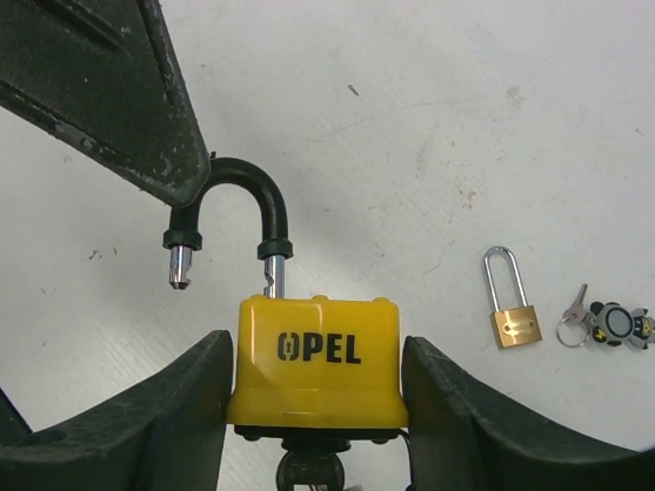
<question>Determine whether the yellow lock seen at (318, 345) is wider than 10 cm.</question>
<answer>No</answer>
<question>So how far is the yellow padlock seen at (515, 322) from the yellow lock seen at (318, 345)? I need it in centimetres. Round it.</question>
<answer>About 27 cm</answer>
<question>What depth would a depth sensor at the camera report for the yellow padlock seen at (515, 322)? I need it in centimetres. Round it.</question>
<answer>About 36 cm</answer>
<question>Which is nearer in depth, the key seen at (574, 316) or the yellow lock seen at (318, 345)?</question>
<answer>The yellow lock</answer>
